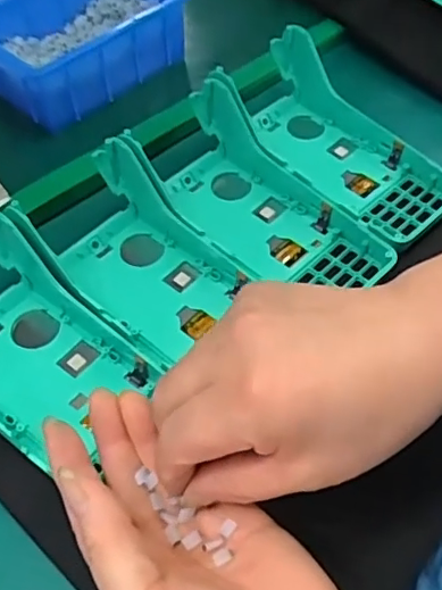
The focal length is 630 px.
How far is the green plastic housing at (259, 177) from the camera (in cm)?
38.3
